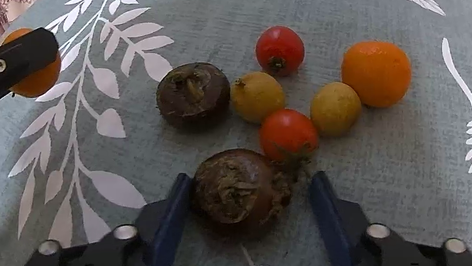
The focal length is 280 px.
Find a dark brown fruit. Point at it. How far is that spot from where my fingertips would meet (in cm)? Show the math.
Where the fingertips would meet: pixel (253, 183), depth ~ 12.9 cm
Dark brown fruit: pixel (240, 197), depth ~ 10.2 cm
Ahead = object depth - fingertip depth = 10.2 - 12.9 = -2.7 cm
Right of the fingertips ~ -0.5 cm
Down from the fingertips ~ -0.2 cm
Distance = sqrt(ahead**2 + right**2 + down**2) = sqrt((-2.7)**2 + (-0.5)**2 + (-0.2)**2) = 2.8 cm
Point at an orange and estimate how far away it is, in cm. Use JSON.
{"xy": [37, 80], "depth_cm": 10.4}
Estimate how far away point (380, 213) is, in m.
0.110
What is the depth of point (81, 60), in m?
0.196
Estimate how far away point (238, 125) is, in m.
0.147
